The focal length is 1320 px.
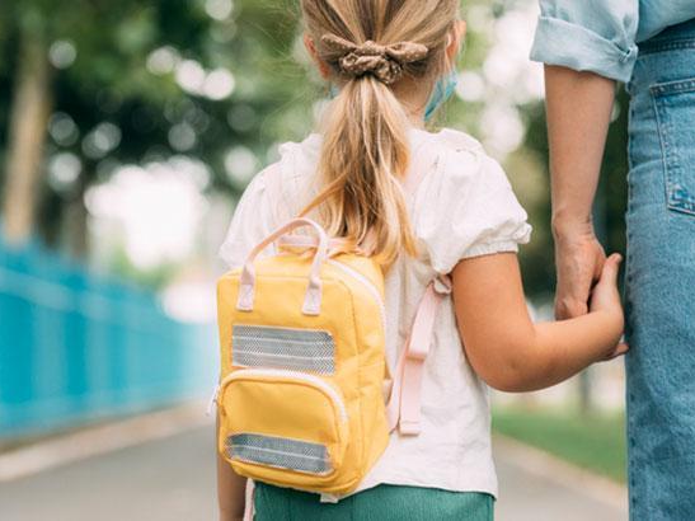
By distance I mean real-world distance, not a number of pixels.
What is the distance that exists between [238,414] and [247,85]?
18042mm

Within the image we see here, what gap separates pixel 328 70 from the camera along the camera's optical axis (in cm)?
230

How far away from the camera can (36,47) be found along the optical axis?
54.5ft

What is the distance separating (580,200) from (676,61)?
285 mm

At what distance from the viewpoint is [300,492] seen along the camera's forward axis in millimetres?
2132

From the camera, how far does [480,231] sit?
2049 mm

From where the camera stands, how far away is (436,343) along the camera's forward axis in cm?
214

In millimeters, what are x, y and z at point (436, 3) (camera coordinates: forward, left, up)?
(2215, -150, 433)

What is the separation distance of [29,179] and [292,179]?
15511 millimetres

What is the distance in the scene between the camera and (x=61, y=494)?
28.0ft

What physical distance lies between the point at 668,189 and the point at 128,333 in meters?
18.8

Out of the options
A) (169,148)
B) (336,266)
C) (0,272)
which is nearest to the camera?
(336,266)

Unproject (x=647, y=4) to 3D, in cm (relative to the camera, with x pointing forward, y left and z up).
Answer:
(220, -50, 43)

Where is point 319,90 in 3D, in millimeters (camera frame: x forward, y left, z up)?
(2423, 51, 312)

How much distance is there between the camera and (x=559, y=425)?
61.1ft

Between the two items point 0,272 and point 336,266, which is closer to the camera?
point 336,266

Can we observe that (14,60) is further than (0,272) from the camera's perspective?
Yes

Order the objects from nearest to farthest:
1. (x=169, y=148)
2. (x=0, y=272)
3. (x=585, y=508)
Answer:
(x=585, y=508), (x=0, y=272), (x=169, y=148)

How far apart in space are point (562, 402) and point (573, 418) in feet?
78.5

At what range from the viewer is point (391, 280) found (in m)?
2.14

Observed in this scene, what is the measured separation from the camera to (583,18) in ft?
7.35

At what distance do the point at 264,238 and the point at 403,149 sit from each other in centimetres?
27

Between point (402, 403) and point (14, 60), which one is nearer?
point (402, 403)
